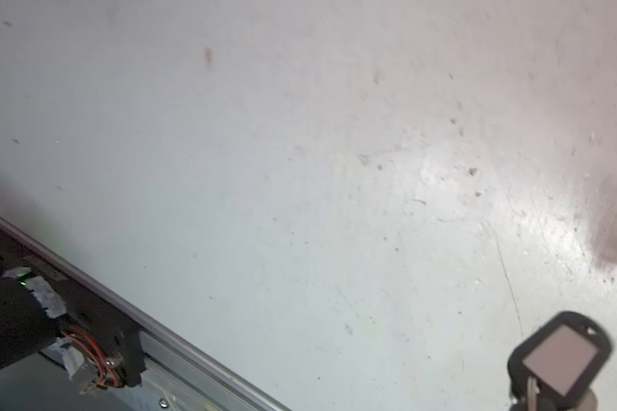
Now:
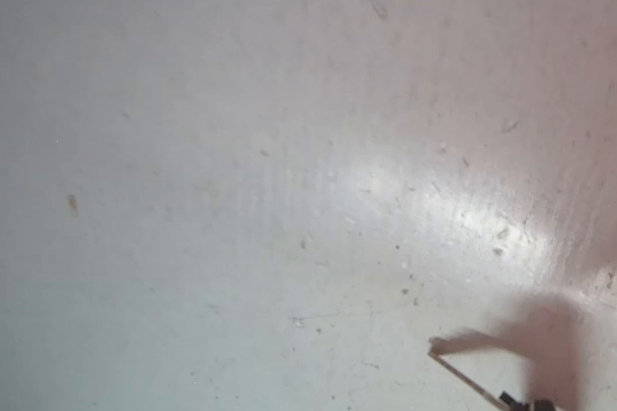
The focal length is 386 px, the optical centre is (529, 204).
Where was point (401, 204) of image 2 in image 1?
[457, 33]
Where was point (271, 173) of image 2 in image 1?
[359, 13]
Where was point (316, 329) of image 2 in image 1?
[378, 165]
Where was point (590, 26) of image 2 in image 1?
out of view
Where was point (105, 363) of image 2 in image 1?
[209, 213]
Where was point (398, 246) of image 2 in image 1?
[452, 75]
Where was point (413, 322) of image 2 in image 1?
[458, 153]
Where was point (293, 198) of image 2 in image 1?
[373, 35]
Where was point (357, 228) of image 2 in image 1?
[420, 60]
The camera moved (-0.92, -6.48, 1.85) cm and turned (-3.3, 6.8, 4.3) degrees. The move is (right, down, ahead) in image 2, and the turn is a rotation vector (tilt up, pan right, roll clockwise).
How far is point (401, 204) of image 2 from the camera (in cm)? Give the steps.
Match in image 1: (457, 33)
Lens distortion: small, but non-square pixels can throw off triangulation
Depth ≈ 11.8 cm
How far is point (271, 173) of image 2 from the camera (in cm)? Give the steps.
Match in image 1: (359, 13)
Lens distortion: small, but non-square pixels can throw off triangulation
Depth ≈ 12.2 cm
